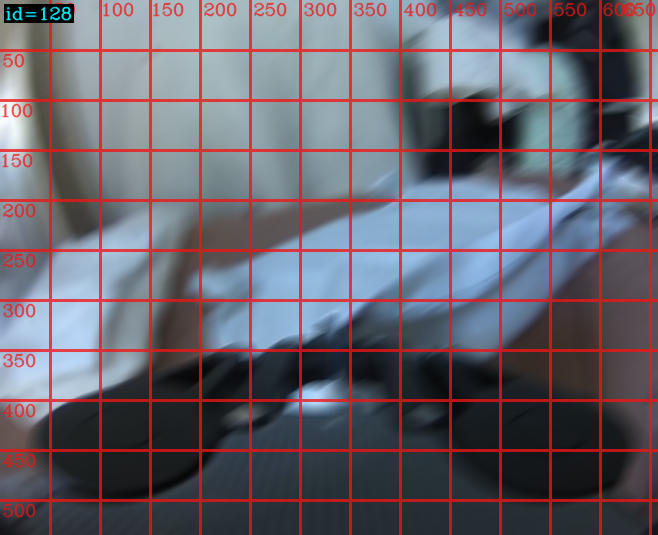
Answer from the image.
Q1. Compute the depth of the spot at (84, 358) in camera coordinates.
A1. Approximately 266 mm.

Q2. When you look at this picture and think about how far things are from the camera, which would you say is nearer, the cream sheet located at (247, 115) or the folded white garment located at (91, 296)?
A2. That's the folded white garment.

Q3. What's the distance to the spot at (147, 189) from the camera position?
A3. The depth is 777 mm.

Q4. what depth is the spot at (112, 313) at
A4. It's 331 mm away.

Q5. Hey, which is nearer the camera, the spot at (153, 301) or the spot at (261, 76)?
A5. The spot at (153, 301), it seems.

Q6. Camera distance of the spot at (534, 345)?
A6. About 263 mm.

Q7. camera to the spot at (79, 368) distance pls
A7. Its depth is about 264 mm.

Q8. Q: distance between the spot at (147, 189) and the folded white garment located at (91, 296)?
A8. Approximately 560 mm.

